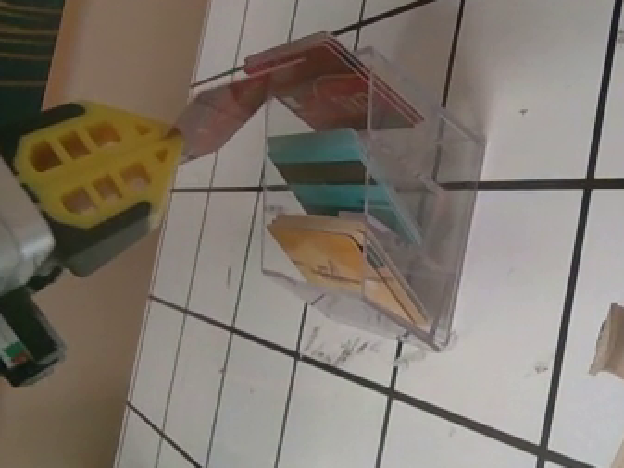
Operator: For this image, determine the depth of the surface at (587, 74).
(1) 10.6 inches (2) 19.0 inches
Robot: (1)
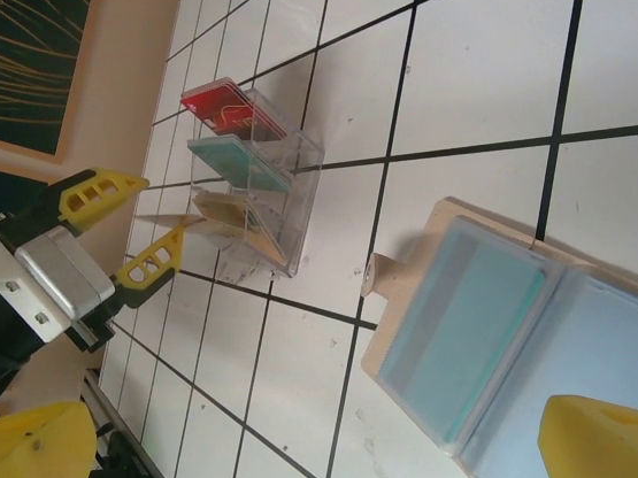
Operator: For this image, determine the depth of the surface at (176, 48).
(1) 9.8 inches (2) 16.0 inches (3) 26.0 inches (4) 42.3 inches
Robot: (3)
